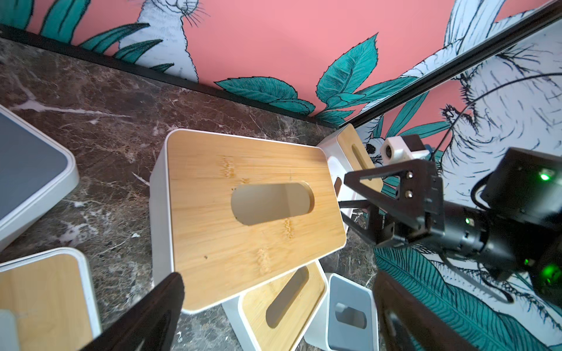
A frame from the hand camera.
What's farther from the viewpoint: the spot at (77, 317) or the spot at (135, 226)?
spot at (135, 226)
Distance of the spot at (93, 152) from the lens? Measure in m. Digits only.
0.273
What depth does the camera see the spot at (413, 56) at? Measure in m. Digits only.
0.506
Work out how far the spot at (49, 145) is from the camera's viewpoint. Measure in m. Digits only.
0.205
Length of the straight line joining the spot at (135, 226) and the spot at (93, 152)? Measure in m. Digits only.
0.112
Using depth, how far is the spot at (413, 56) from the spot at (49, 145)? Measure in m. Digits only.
0.708
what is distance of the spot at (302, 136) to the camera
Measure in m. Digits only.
0.588
